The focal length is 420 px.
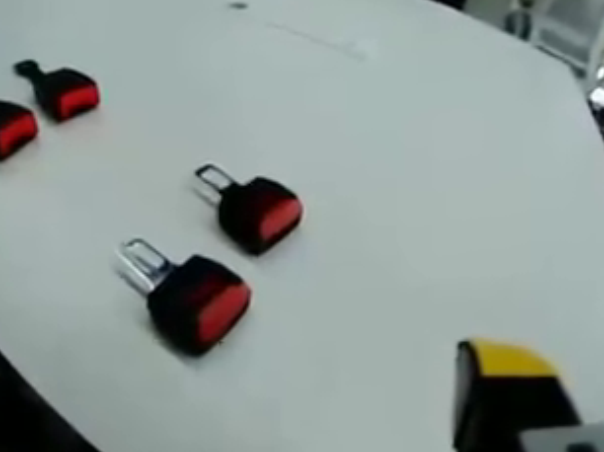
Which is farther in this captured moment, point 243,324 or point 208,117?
point 208,117

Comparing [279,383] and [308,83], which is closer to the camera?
[279,383]

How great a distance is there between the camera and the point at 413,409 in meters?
0.246

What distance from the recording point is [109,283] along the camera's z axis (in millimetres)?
253

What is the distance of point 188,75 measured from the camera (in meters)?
0.454

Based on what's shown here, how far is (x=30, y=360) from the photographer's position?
200 millimetres

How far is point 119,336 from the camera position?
0.758 ft

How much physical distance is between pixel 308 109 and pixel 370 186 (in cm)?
12.8

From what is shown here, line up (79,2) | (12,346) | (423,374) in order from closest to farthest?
1. (12,346)
2. (423,374)
3. (79,2)

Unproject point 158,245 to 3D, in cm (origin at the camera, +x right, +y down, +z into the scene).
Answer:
(-10.0, 1.5, 28.5)

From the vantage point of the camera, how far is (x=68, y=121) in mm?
350

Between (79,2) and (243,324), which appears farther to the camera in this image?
(79,2)

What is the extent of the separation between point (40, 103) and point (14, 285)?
0.224 metres

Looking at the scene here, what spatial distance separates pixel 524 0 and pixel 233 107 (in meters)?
2.635

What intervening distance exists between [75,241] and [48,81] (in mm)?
194

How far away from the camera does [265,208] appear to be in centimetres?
29.4

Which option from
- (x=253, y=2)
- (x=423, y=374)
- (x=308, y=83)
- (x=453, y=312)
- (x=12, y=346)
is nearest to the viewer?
(x=12, y=346)

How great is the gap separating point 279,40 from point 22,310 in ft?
1.683

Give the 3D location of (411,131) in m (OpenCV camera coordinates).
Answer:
(0.132, -0.106, 0.473)

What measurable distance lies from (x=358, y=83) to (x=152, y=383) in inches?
17.42

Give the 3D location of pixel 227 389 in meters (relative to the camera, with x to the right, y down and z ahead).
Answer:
(-0.038, 0.096, 0.229)

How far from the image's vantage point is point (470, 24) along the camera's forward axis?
0.941 meters

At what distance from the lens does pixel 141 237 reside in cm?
28.4
